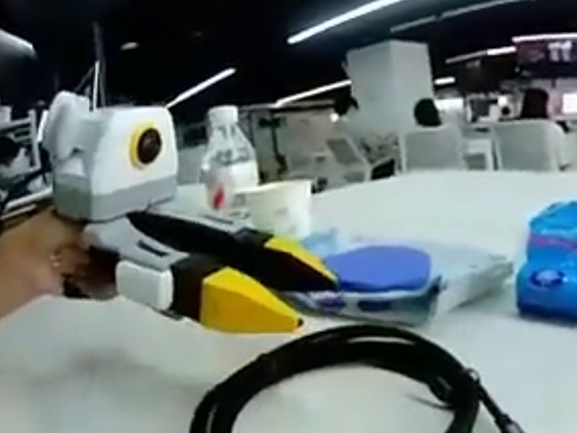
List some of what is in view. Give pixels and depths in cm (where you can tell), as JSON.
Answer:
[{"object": "clear bottle", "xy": [228, 153]}, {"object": "paper cup", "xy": [287, 206], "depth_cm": 42.8}, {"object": "wipes pack", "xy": [387, 271], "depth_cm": 32.7}]

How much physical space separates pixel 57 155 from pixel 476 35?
5.557 metres

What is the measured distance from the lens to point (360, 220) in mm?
634

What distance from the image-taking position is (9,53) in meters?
1.318

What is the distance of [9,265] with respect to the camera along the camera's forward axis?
25.0cm

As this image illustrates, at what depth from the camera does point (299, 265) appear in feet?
0.853

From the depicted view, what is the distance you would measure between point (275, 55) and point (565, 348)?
5.688 meters

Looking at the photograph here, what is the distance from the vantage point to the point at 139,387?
240 millimetres

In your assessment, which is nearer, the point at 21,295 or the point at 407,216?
the point at 21,295

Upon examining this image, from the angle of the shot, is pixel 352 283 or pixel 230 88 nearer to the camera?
pixel 352 283

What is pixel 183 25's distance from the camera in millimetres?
4817

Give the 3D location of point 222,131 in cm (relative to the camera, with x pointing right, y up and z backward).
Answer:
(-7.4, 9.6, -47.6)

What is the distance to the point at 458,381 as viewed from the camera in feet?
0.569

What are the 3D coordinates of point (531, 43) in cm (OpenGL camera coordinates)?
(182.2, 139.3, -277.3)

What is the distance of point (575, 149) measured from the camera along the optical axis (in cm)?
267.8

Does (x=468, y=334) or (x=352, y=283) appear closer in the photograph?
(x=468, y=334)

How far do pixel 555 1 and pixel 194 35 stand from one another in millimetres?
4485

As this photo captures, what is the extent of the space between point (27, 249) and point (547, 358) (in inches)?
12.66
